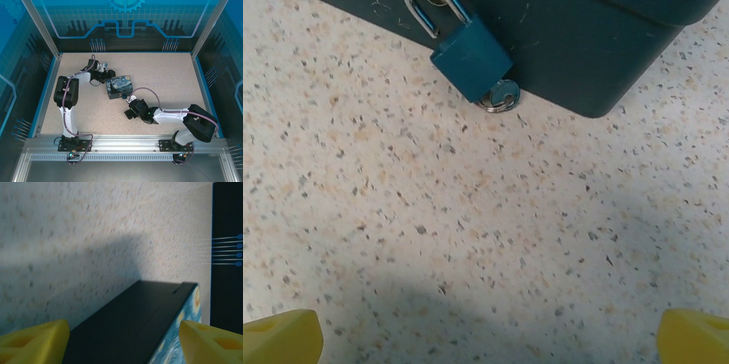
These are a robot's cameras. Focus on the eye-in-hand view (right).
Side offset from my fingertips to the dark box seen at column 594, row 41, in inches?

Right by 1.4 inches

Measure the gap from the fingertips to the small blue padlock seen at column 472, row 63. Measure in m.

Approximately 0.094 meters

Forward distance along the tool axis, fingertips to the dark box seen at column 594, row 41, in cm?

Approximately 6.0 centimeters

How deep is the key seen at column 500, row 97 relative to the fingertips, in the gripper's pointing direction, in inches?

Approximately 3.3 inches

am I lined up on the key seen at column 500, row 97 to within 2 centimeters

No

